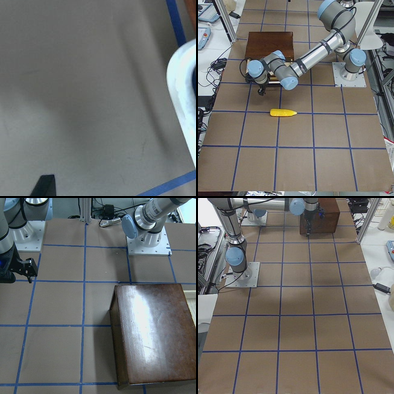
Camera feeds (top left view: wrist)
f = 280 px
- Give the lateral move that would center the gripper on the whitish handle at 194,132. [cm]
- 2.1 centimeters right
